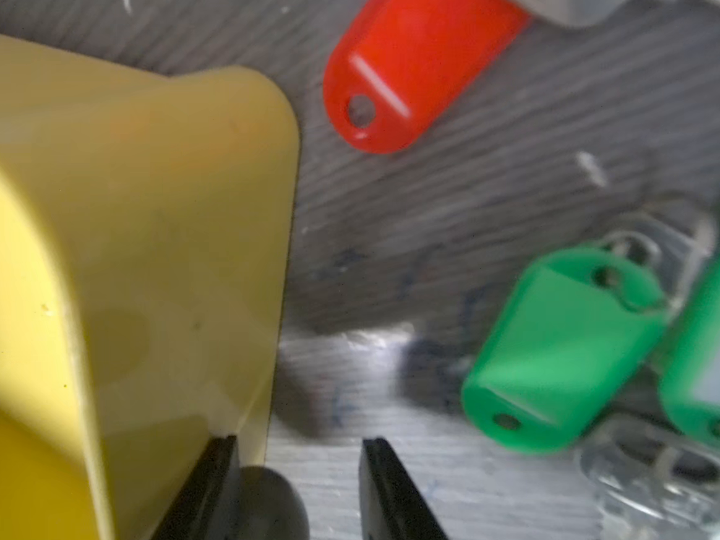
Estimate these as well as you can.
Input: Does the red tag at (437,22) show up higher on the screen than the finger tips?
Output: Yes.
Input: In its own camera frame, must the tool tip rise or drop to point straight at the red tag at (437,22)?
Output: That's a move up.
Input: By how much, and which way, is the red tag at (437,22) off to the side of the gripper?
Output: That's 2.0cm right.
